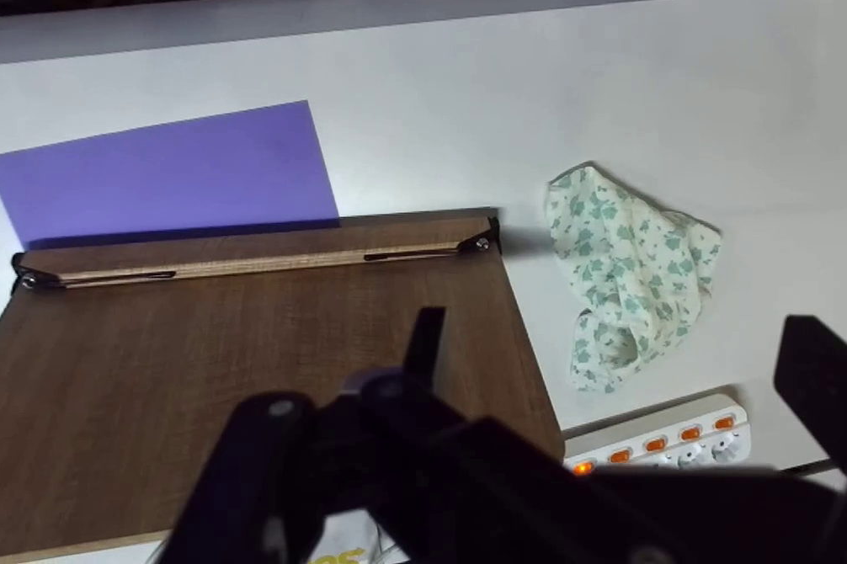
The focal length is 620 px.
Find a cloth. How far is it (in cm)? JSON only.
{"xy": [636, 251], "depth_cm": 60.5}
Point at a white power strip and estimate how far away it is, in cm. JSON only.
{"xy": [693, 434], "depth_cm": 70.1}
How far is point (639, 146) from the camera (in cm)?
61.2
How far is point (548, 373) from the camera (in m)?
0.667
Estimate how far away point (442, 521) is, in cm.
9.8
